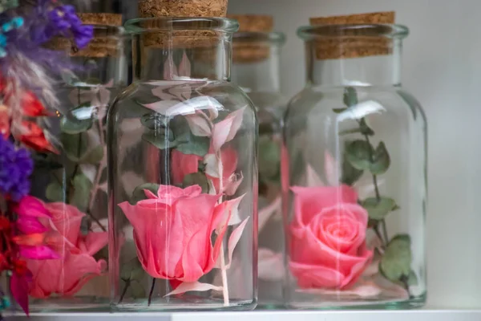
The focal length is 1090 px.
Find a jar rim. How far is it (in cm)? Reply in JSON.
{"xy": [181, 24], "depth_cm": 50.8}
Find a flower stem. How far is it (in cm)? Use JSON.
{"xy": [222, 241], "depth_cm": 50.1}
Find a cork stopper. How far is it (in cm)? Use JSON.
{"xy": [353, 37], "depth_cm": 55.5}
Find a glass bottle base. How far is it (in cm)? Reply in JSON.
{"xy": [183, 306], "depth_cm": 49.2}
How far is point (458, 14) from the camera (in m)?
0.595
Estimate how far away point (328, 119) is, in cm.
55.2
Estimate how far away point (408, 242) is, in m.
0.553
